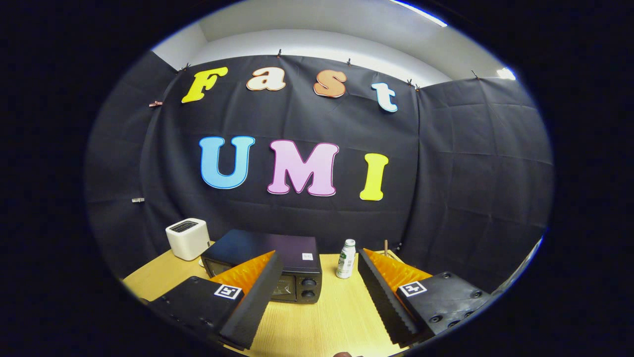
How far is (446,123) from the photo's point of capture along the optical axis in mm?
836

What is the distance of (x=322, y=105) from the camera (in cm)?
88.0

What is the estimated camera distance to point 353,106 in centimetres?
93.0

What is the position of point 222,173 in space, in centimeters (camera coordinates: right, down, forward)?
(-54.1, -7.1, 77.1)

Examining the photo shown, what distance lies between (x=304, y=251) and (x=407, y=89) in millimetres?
1529

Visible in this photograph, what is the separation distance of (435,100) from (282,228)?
5.057ft

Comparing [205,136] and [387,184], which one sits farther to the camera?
[387,184]

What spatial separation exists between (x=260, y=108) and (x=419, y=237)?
4.650ft

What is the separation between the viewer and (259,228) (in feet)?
2.73

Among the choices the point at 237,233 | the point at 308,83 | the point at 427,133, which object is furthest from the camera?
the point at 427,133

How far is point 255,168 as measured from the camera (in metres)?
0.81

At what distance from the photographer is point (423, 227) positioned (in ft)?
3.10

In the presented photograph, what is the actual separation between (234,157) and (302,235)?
2.070 feet

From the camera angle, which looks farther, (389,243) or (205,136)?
(389,243)

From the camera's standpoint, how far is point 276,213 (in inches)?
33.60

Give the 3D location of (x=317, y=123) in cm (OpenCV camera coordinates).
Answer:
(-2.2, -40.7, 88.0)

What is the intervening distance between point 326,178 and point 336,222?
0.999 ft

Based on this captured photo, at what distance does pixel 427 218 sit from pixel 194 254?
135.6 cm

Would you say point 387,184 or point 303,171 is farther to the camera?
point 387,184

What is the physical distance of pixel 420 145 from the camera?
41.46 inches

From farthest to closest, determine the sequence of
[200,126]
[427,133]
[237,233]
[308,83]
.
[427,133] > [308,83] > [200,126] > [237,233]

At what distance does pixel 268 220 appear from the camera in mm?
845

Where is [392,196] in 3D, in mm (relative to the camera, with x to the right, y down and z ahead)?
(477, 86, 1026)
